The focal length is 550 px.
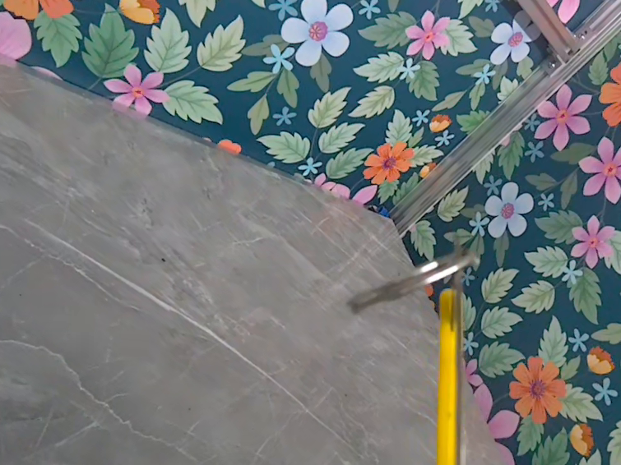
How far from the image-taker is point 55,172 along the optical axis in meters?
0.55

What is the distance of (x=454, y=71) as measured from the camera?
2.586ft

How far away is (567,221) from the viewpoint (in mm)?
766

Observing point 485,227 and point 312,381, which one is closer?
point 312,381

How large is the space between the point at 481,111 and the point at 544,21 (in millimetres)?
177

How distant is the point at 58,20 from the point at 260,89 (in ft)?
0.69

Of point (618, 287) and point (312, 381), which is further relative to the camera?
point (618, 287)

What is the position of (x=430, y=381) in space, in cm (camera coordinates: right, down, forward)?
(15.7, 18.1, 70.2)

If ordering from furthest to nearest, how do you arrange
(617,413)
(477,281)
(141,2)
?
(477,281) → (617,413) → (141,2)

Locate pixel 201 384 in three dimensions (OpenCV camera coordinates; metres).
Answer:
(-0.081, 0.116, 0.494)

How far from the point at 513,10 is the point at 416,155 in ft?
0.87

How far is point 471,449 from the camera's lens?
669 millimetres

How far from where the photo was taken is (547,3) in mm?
698

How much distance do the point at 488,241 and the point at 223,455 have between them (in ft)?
1.81

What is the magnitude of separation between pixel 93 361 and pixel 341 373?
0.25 meters

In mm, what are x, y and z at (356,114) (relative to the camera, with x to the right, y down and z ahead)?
(70, -158, 800)

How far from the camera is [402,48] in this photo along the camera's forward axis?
0.74 metres

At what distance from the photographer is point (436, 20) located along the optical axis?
2.359 ft

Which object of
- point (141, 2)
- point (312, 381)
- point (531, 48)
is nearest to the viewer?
point (312, 381)

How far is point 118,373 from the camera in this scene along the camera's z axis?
1.501 ft

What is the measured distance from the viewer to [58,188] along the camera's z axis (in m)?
0.54

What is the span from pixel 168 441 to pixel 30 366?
100 mm

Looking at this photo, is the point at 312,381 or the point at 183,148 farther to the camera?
the point at 183,148
